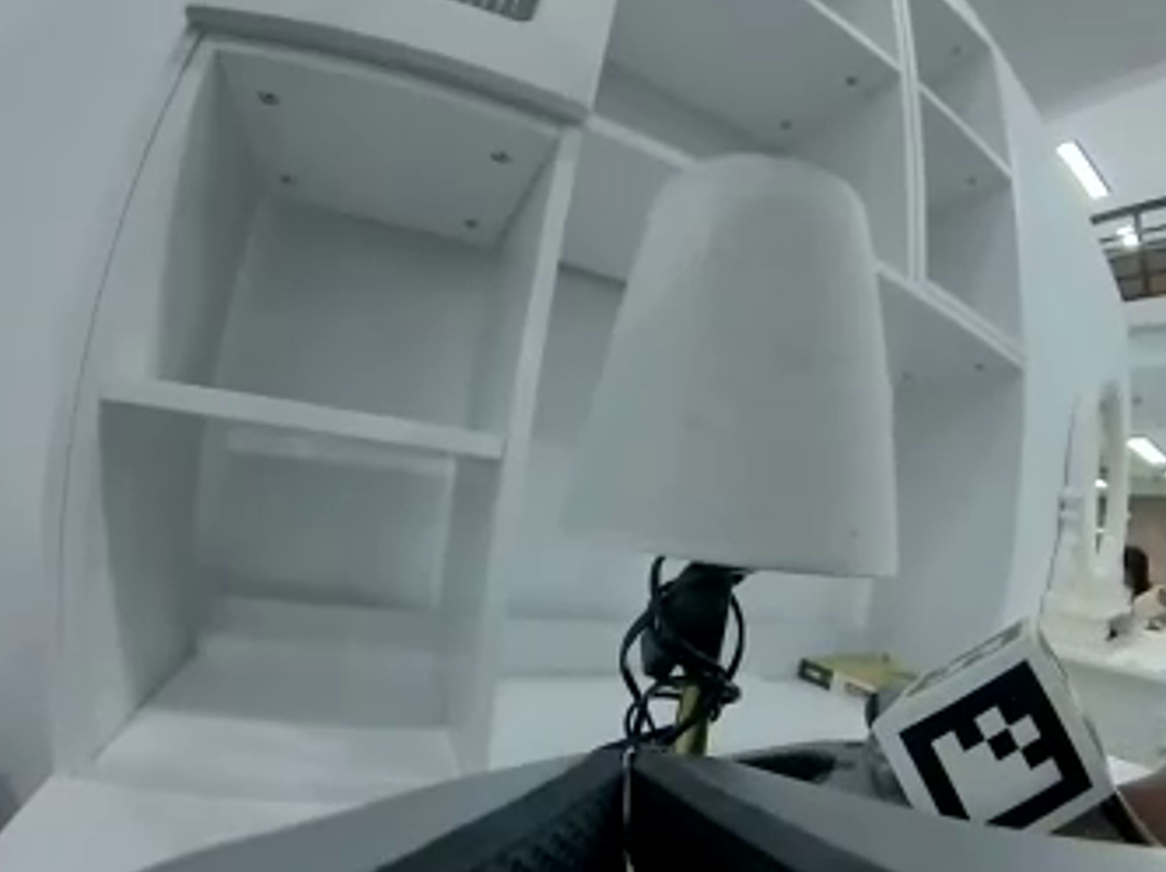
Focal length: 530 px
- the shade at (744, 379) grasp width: 0.111 m
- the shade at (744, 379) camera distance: 0.176 m
